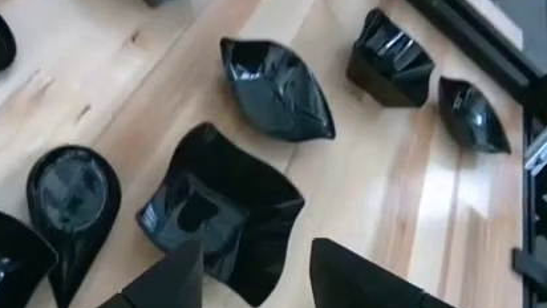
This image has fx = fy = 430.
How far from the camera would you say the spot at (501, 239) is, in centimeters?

45 cm.

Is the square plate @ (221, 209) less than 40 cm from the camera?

Yes.

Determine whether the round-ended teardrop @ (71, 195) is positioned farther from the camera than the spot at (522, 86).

No.

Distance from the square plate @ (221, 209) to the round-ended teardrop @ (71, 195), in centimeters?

9 cm.

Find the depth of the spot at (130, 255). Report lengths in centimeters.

23 cm.

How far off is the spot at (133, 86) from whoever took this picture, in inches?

11 in.

